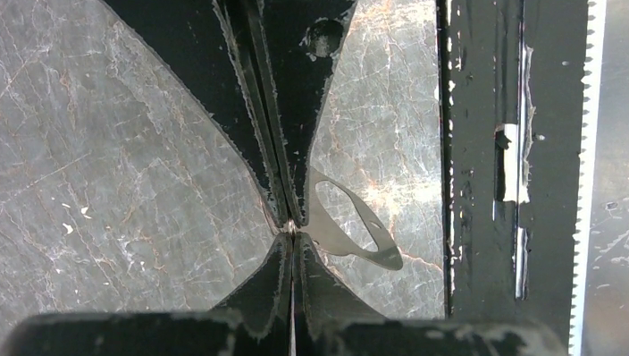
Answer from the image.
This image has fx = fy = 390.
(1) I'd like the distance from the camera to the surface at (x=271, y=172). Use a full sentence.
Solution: The surface at (x=271, y=172) appears at a camera distance of 4.4 inches.
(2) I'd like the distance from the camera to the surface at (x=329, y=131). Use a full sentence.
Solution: The surface at (x=329, y=131) appears at a camera distance of 13.4 inches.
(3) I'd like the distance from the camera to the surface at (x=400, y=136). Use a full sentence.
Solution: The surface at (x=400, y=136) appears at a camera distance of 13.5 inches.
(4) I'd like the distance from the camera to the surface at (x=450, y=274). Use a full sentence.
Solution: The surface at (x=450, y=274) appears at a camera distance of 14.6 inches.
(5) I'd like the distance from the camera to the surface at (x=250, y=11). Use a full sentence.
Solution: The surface at (x=250, y=11) appears at a camera distance of 2.8 inches.
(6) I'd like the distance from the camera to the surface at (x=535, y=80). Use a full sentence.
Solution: The surface at (x=535, y=80) appears at a camera distance of 13.2 inches.
